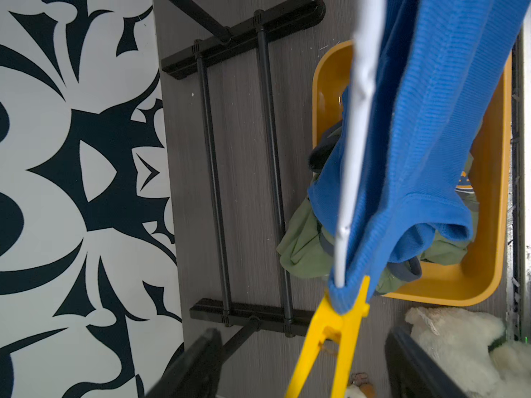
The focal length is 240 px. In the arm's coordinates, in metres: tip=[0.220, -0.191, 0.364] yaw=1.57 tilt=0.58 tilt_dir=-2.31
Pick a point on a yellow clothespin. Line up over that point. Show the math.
Yellow clothespin: at (339, 325)
Spot straight below the gripper: (306, 334)
Error right in the picture: about 0.013 m
Error up in the picture: about 0.004 m
Picture right, in the arm's axes = (cos(yaw), sin(yaw)) = (cos(1.57), sin(1.57)) = (0.001, 1.000)
Picture up, in the arm's axes = (-sin(yaw), cos(yaw)) = (-1.000, 0.001)
Move = error right * picture right + error up * picture up = 0.013 * (0.001, 1.000) + 0.004 * (-1.000, 0.001) = (-0.004, 0.013) m
New position = tip + move = (0.220, -0.191) + (-0.004, 0.013) = (0.216, -0.178) m
Length of the move = sqrt((-0.004)^2 + 0.013^2) = 0.014 m
Lined up before the move (within 0.02 m)? 0.014 < 0.02, so yes
